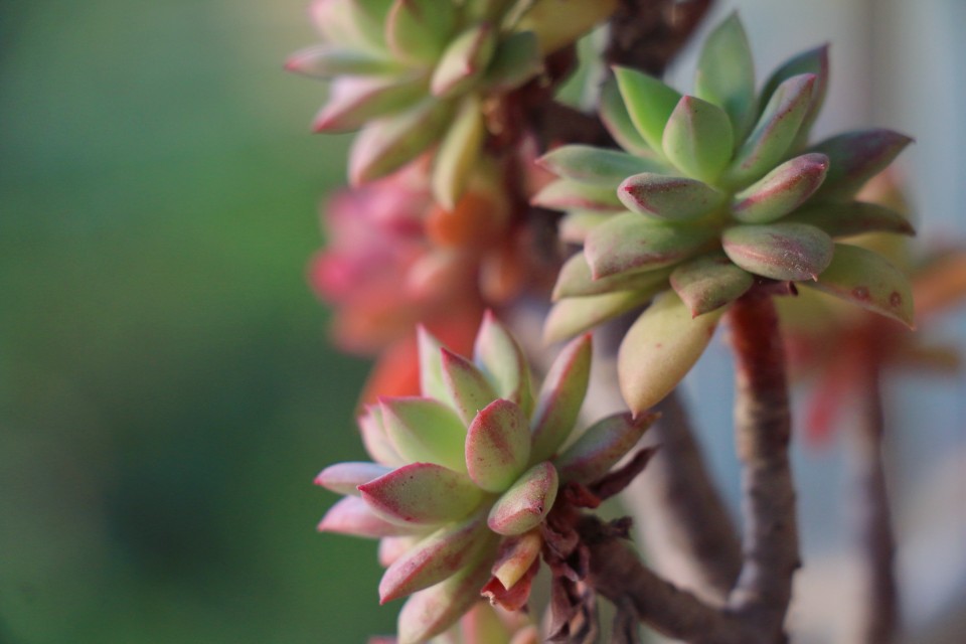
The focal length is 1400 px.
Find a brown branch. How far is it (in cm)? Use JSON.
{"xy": [691, 503], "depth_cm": 26.9}
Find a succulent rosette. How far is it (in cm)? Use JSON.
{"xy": [715, 207], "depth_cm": 20.8}
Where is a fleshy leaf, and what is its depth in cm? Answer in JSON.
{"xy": [561, 397], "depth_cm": 21.2}
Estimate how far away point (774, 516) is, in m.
0.226
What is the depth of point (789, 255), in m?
0.193
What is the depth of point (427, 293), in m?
0.299
